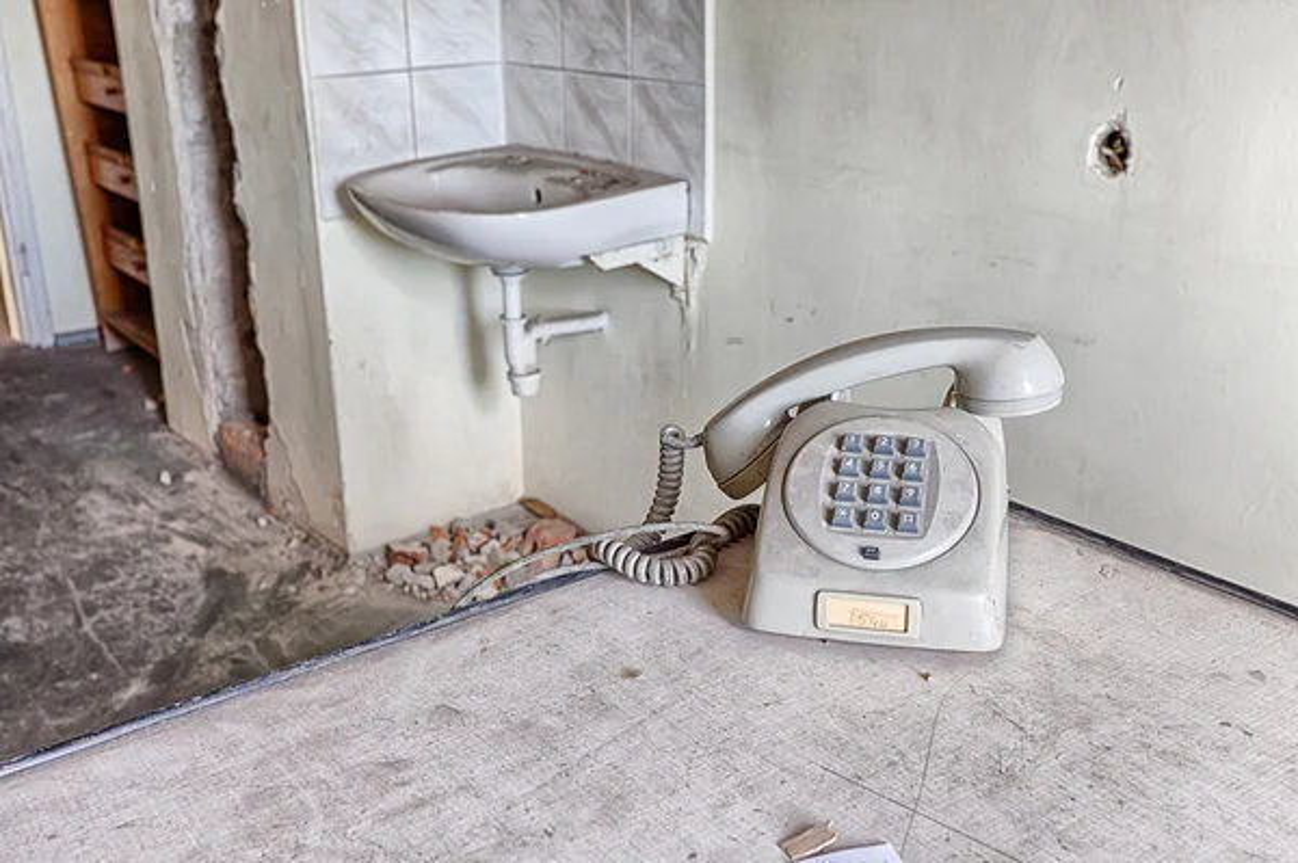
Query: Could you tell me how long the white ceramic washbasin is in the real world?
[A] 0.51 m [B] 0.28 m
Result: A
